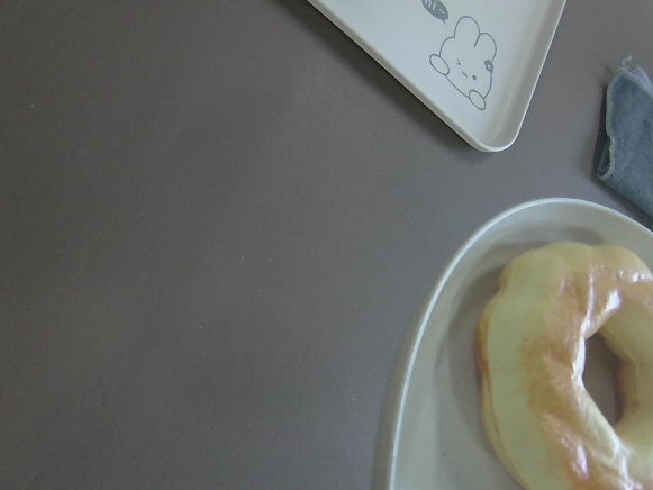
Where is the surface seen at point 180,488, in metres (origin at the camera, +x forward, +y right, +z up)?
(0.262, -0.073, -0.122)

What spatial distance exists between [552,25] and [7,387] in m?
0.466

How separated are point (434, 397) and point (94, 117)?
208mm

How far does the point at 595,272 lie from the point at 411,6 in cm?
25.9

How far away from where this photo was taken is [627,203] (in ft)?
1.574

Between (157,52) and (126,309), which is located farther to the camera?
(157,52)

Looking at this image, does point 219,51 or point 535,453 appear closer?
point 535,453

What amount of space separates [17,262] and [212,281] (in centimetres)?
9.0

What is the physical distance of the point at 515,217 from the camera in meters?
0.199

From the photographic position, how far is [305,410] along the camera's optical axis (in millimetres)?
300

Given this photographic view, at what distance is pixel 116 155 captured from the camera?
26.5cm

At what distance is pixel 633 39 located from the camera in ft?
1.689

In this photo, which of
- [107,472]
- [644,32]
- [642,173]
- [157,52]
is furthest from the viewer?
[644,32]

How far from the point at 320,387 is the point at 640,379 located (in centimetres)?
17.0

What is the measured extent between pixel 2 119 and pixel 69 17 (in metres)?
0.061

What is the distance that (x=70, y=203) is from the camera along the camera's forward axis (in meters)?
0.252

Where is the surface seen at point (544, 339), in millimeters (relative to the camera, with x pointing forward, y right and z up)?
(168, 71, -31)

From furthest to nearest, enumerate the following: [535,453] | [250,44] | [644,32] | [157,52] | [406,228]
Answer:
[644,32]
[406,228]
[250,44]
[157,52]
[535,453]

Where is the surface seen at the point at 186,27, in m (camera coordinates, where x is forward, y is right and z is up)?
(0.290, -0.077, 0.119)

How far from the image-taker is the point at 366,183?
338mm

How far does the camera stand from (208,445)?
0.271 m

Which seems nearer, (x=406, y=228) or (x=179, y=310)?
(x=179, y=310)

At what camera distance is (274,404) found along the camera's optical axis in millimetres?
291
